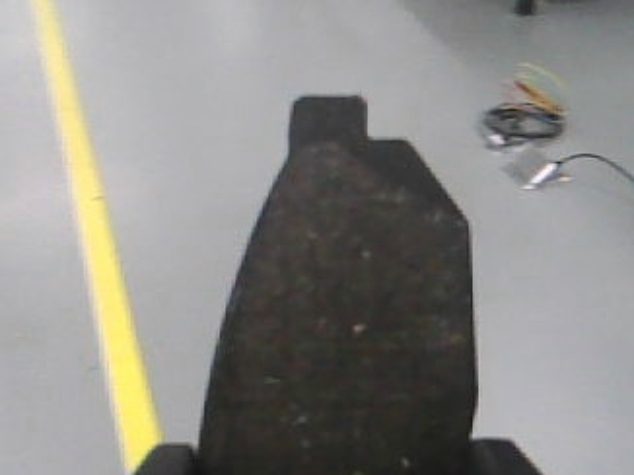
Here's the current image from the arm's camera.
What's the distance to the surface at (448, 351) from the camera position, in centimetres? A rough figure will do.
approximately 12 centimetres
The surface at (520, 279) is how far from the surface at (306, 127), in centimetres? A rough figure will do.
approximately 172 centimetres
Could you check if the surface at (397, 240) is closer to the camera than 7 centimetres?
no
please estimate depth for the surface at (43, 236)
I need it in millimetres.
approximately 1908 millimetres
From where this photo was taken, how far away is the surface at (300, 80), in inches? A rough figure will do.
approximately 98 inches
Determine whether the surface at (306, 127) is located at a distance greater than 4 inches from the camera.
yes
